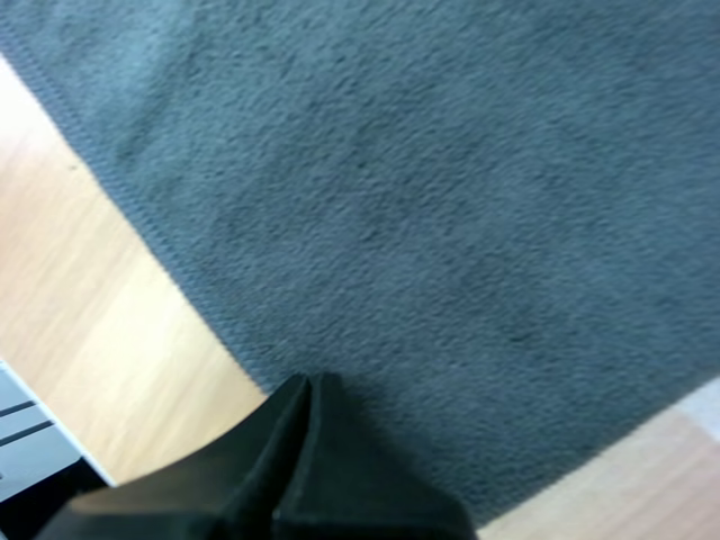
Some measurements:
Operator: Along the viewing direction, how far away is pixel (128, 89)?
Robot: It's 13.0 centimeters away.
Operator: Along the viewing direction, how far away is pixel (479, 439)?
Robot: It's 11.2 centimeters away.
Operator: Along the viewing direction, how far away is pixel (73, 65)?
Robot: It's 13.5 centimeters away.
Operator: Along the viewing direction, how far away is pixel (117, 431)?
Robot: It's 14.5 centimeters away.
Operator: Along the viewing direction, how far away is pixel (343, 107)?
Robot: It's 11.5 centimeters away.
